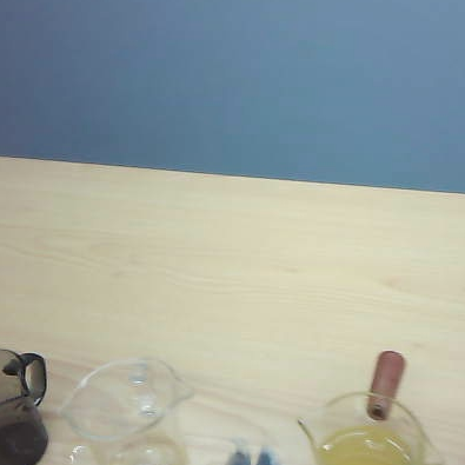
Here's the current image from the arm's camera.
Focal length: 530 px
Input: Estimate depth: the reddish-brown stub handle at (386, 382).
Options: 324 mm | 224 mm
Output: 324 mm
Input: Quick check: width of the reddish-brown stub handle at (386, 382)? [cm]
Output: 1.7 cm
